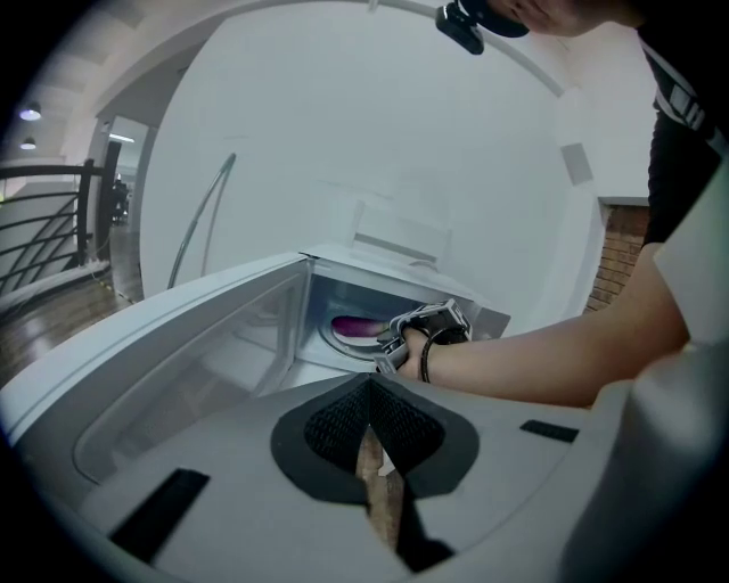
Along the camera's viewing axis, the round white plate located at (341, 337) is 43 centimeters out.
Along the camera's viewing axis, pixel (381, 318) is 56 centimeters out.
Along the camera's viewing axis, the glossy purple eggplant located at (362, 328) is 45 centimeters out.
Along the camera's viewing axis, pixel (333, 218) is 56 centimeters out.
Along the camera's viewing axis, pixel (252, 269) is 15 centimeters out.
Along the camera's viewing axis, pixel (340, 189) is 54 centimeters out.
